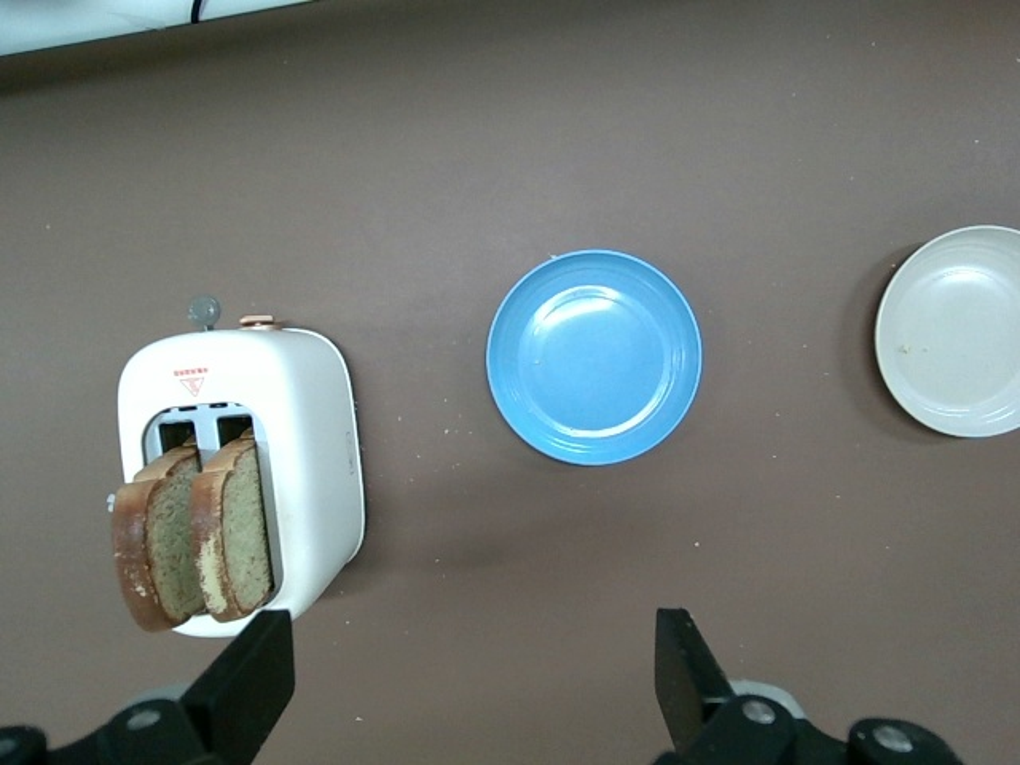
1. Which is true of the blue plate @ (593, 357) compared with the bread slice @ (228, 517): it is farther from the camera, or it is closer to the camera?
farther
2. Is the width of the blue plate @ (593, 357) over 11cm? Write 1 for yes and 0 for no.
1
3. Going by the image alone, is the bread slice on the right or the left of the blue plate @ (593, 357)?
left
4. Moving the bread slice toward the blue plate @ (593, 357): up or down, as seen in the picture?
up
